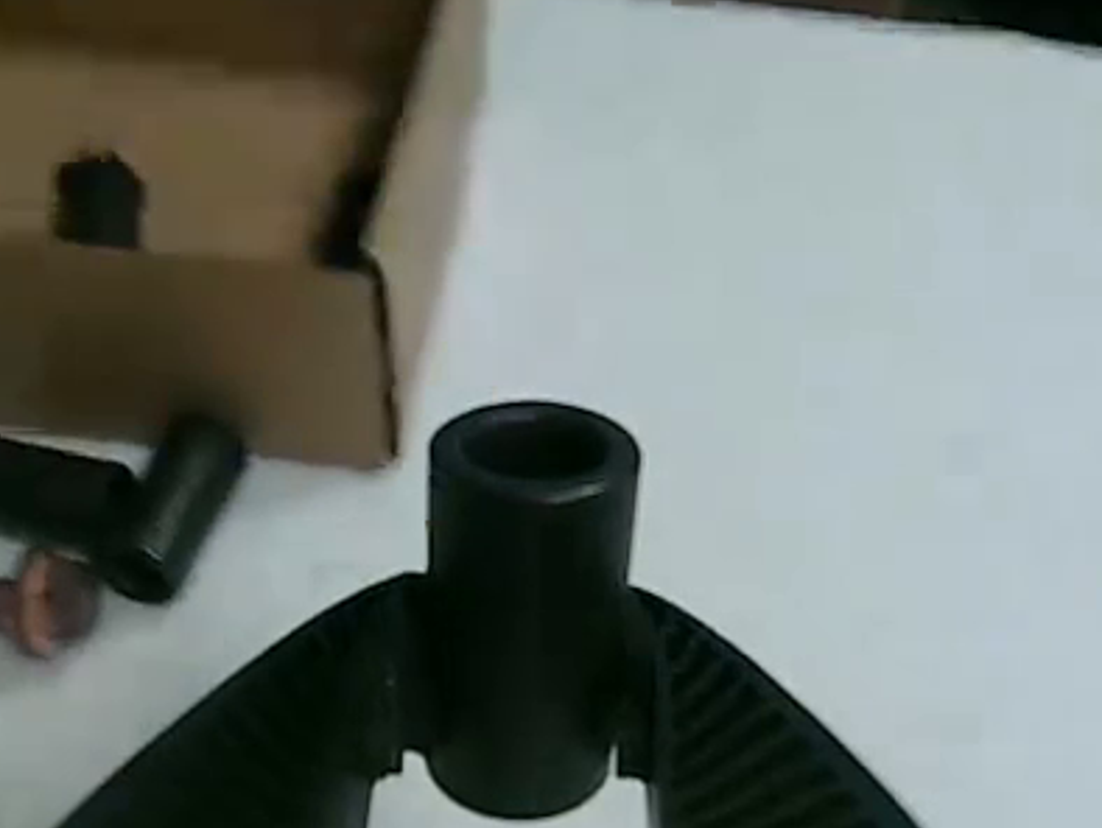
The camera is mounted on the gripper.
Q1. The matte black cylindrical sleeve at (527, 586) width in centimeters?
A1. 1.9 centimetres

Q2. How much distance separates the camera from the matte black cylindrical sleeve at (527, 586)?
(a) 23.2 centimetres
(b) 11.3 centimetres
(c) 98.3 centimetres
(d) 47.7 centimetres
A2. (b)

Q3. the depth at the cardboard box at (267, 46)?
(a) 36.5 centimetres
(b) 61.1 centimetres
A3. (a)

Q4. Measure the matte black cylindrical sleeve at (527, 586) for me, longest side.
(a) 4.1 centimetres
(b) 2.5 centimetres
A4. (a)

